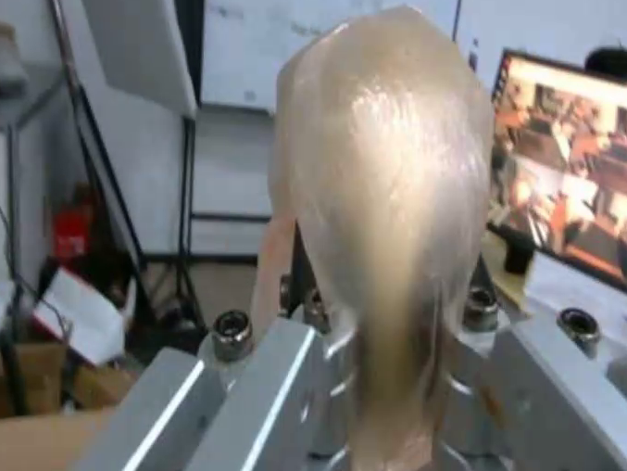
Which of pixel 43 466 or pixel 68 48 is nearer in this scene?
pixel 43 466

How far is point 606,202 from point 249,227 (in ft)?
7.23

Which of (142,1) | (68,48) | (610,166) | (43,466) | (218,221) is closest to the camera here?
(43,466)

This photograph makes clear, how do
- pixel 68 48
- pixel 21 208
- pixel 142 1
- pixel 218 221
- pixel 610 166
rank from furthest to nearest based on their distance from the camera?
pixel 218 221
pixel 68 48
pixel 21 208
pixel 142 1
pixel 610 166

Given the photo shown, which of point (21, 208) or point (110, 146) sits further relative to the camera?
point (110, 146)

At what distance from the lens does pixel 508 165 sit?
1.15 metres

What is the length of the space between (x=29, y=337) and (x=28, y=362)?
14.0 cm

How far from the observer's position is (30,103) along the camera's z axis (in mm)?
1685

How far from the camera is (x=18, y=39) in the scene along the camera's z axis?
2247 mm

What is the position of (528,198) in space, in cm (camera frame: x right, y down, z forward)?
(54.5, -7.0, 111.3)

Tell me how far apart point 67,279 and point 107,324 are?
0.19 meters

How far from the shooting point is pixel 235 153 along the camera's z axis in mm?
2813

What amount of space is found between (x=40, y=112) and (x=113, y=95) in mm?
736

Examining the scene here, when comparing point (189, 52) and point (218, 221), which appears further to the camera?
point (218, 221)

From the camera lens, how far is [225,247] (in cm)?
291.4

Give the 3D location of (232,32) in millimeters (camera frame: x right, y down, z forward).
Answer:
(-435, -822, 2405)

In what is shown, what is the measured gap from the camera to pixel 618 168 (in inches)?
39.48

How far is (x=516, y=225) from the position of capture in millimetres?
1126

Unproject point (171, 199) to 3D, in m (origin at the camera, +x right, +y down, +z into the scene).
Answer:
(-0.858, -0.166, 2.764)

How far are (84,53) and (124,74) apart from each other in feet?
3.30

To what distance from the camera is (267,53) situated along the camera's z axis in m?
2.49

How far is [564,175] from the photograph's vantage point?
3.502ft

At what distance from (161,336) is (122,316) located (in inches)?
12.04
